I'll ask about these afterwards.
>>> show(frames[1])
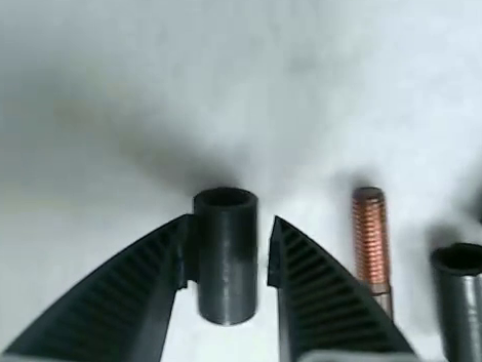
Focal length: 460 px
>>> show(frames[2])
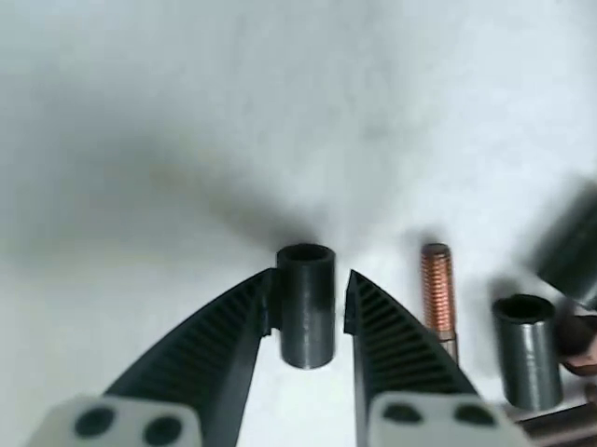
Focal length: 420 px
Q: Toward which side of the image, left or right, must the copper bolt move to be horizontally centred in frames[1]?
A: left
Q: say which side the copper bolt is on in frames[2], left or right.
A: right
